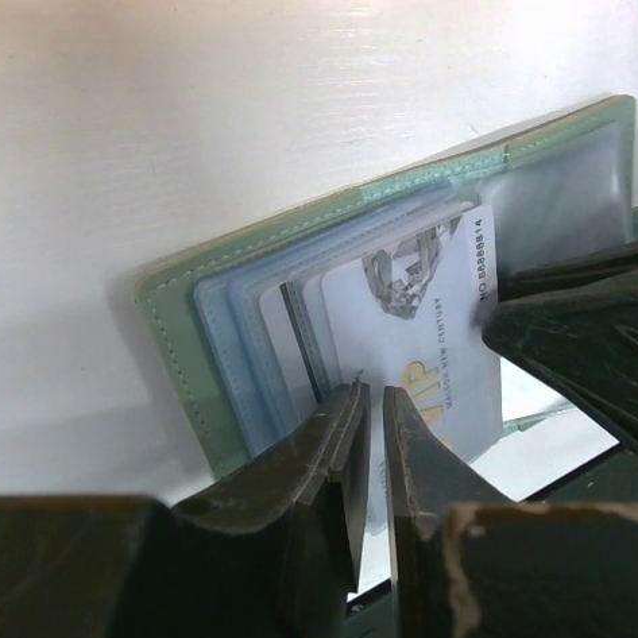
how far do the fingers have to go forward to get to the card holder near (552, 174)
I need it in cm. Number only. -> 6.8
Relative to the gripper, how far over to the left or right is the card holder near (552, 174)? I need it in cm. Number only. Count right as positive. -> 5.3
